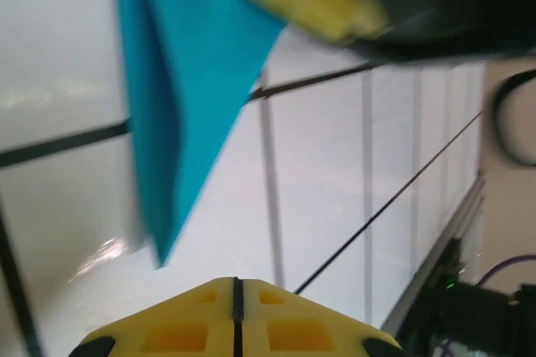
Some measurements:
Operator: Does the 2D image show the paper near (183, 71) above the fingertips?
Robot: yes
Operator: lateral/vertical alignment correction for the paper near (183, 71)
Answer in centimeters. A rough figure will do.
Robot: left 2, up 5
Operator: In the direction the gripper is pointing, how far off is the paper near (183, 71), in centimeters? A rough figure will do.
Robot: 5
